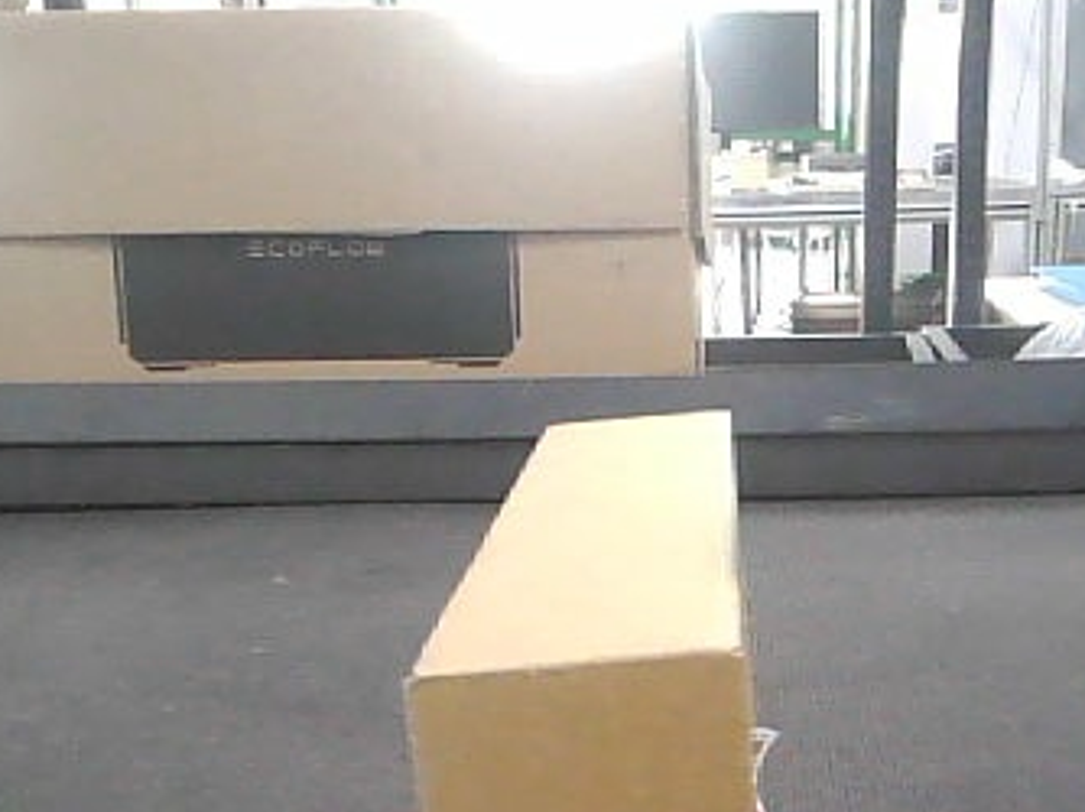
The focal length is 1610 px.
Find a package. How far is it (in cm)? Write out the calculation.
Position in the image: (592, 716)
Endpoints: (412, 758), (753, 732)
Size in the image = sqrt((753 - 412)^2 + (758 - 732)^2) = 342 px
True size: about 5.3 cm
Depth = focal length * true size / size in the image = 1610 * 5.3 / 342 = 25.0 cm
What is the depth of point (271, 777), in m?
0.604
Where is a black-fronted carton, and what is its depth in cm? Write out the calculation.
Position in the image: (319, 241)
Endpoints: (305, 10), (309, 374)
Size in the image = sqrt((309 - 305)^2 + (374 - 10)^2) = 364 px
True size: about 21.5 cm
Depth = focal length * true size / size in the image = 1610 * 21.5 / 364 = 95.1 cm
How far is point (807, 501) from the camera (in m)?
1.001
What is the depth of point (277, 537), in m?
0.946
